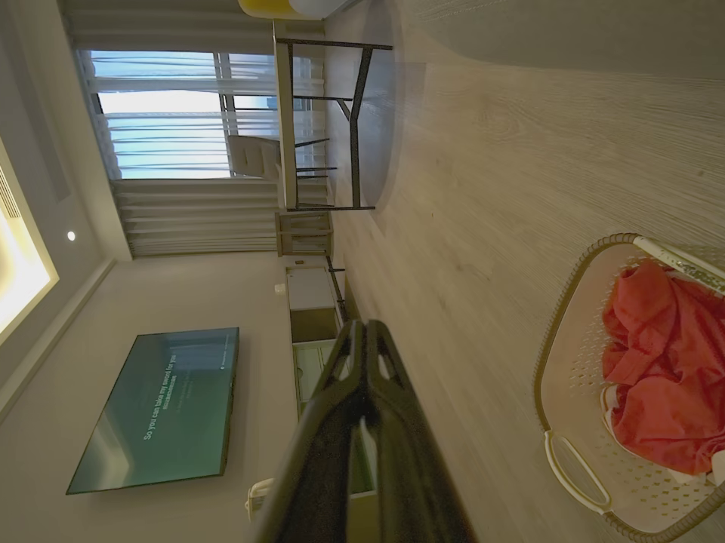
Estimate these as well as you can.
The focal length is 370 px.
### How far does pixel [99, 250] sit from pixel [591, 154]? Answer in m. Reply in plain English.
It comes to 4.7 m.

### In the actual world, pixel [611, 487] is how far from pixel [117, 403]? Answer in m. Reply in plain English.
I'd say 2.8 m.

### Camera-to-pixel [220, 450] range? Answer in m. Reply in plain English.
Looks like 2.1 m.

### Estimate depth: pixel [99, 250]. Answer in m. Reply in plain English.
Estimated at 4.0 m.

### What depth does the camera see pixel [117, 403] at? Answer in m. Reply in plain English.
Somewhere near 2.4 m.

